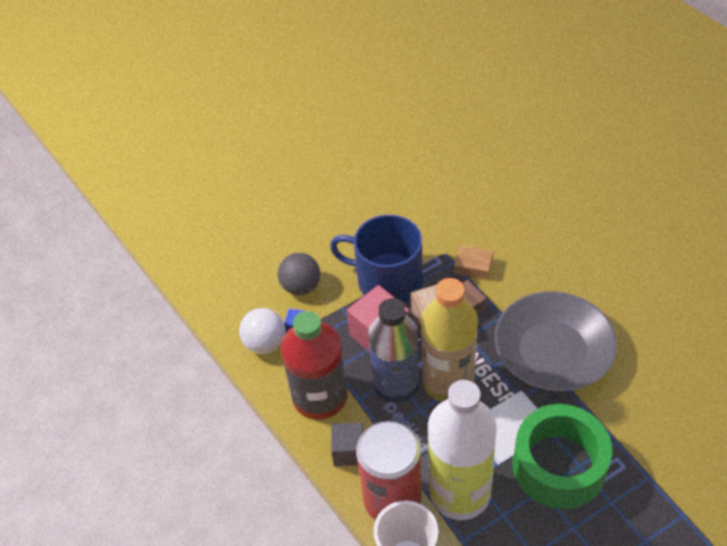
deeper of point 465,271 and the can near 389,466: point 465,271
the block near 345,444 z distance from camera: 111.2 cm
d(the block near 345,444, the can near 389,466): 12.4 cm
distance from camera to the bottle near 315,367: 108.9 cm
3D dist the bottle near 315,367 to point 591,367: 34.3 cm
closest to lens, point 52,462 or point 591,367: point 591,367
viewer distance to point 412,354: 111.7 cm
